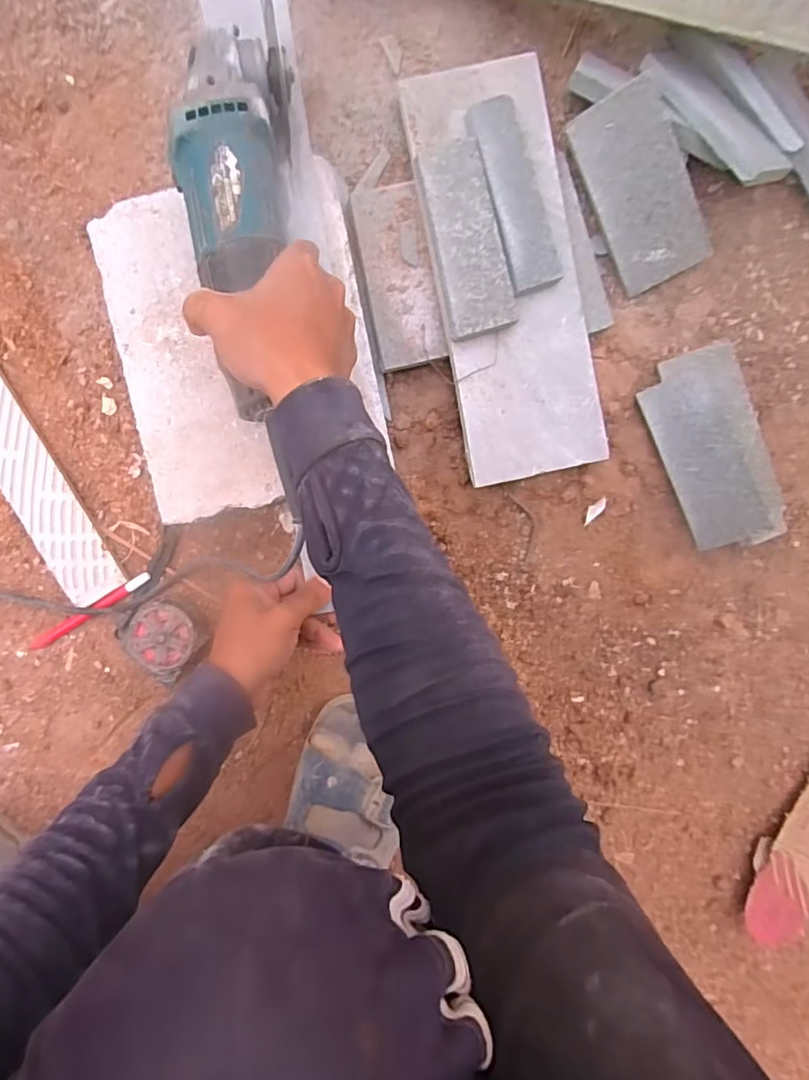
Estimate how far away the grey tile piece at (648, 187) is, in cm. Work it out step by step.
Edge pixels: (606, 95), (675, 276)
Actual size ≈ 16.1 cm
Apparent size = √((675 - 606)² + (276 - 95)²) = 194 px
Focal length ≈ 550 px
Distance from the camera = focal length · actual size / apparent size = 550 · 16.1 / 194 = 45.6 cm
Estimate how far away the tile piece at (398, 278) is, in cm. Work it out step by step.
Edge pixels: (376, 187), (415, 367)
Actual size ≈ 15.9 cm
Apparent size = √((415 - 376)² + (367 - 187)²) = 184 px
Distance from the camera = focal length · actual size / apparent size = 550 · 15.9 / 184 = 47.5 cm
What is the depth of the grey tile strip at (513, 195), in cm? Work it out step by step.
Edge pixels: (485, 100), (541, 289)
Actual size ≈ 16.0 cm
Apparent size = √((541 - 485)² + (289 - 100)²) = 197 px
Distance from the camera = focal length · actual size / apparent size = 550 · 16.0 / 197 = 44.7 cm
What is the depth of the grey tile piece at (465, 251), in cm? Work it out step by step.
Edge pixels: (445, 142), (485, 333)
Actual size ≈ 16.2 cm
Apparent size = √((485 - 445)² + (333 - 142)²) = 195 px
Distance from the camera = focal length · actual size / apparent size = 550 · 16.2 / 195 = 45.7 cm
